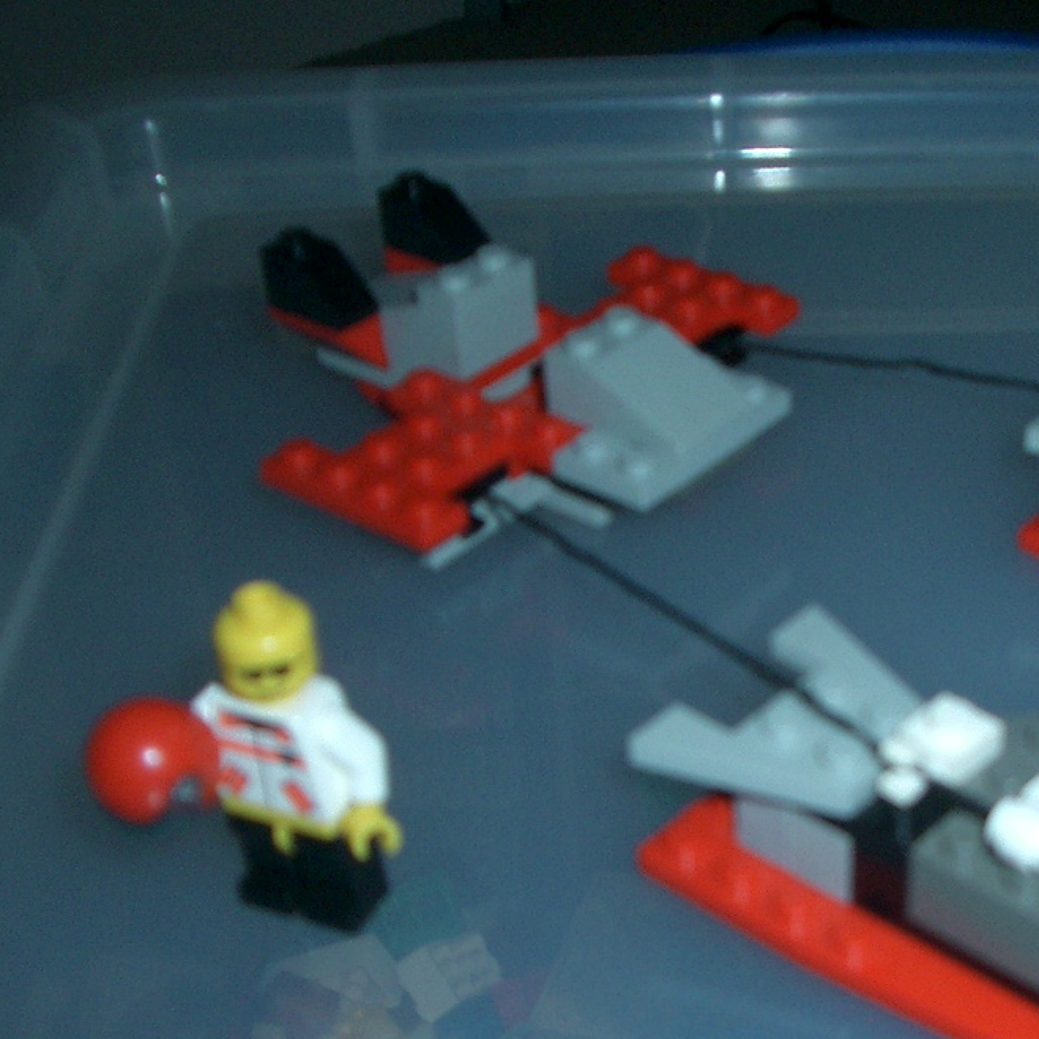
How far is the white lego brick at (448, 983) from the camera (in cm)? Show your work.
Endpoints: (402, 987), (484, 940)
Real span ≈ 2.3 cm
Span in the image = √((484 − 402)² + (987 − 940)²) = 95 px
Focal length ≈ 2040 px
Distance = focal length × real span ÷ span in the image = 2040 × 2.3 ÷ 95 = 49.4 cm
